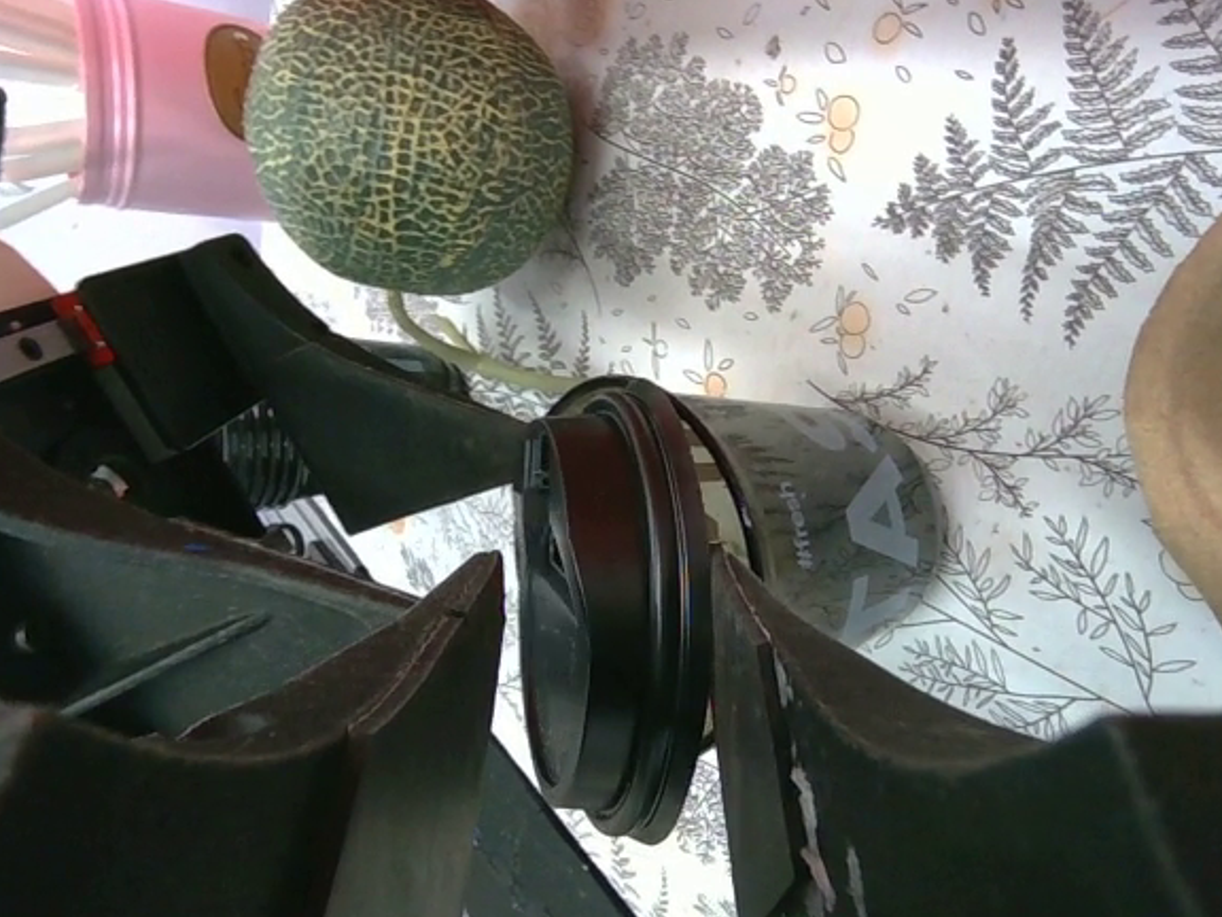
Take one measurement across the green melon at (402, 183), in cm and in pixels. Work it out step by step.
Physical span: about 11.1 cm
Endpoints: (261, 187), (571, 179)
Apparent span = sqrt((571 - 261)^2 + (187 - 179)^2) = 310 px
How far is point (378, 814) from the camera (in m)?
0.072
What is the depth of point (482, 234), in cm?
29.4
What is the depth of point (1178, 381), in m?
0.124
